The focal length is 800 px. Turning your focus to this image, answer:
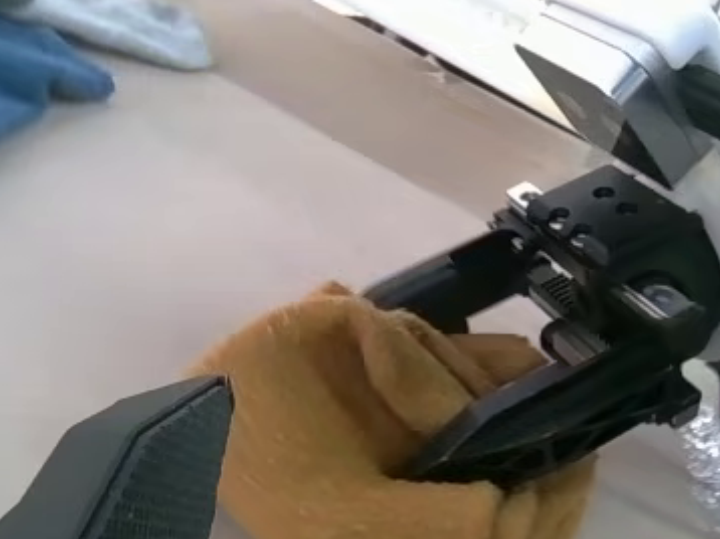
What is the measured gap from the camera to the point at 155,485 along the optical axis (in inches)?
3.01

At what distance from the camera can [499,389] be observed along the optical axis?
0.633 feet

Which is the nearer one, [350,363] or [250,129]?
[350,363]

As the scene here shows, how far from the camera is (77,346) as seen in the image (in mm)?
203

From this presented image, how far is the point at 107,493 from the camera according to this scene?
0.068 meters

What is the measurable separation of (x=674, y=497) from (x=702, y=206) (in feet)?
0.402

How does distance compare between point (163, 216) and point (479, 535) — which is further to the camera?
point (163, 216)

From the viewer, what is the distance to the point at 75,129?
12.15 inches

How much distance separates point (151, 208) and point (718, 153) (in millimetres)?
183

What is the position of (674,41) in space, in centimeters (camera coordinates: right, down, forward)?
(6.2, -4.5, 15.6)

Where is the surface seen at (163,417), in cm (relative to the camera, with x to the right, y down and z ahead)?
(-2.0, 1.5, 8.2)

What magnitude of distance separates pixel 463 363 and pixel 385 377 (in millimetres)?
29

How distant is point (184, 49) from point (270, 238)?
0.545 ft

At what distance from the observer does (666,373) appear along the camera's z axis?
0.193 metres

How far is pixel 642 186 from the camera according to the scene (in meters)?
0.205

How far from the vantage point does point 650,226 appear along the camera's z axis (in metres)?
0.196

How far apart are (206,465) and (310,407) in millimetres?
84

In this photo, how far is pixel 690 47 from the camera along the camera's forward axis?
157 millimetres

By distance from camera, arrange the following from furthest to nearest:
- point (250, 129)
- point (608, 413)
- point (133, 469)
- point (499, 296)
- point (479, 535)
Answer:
point (250, 129) > point (499, 296) > point (608, 413) > point (479, 535) > point (133, 469)

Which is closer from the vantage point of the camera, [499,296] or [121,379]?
[121,379]

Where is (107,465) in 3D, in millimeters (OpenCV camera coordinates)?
(-23, 18, 72)

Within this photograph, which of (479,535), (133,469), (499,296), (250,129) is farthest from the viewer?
(250,129)

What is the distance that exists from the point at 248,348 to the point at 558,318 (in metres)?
0.086
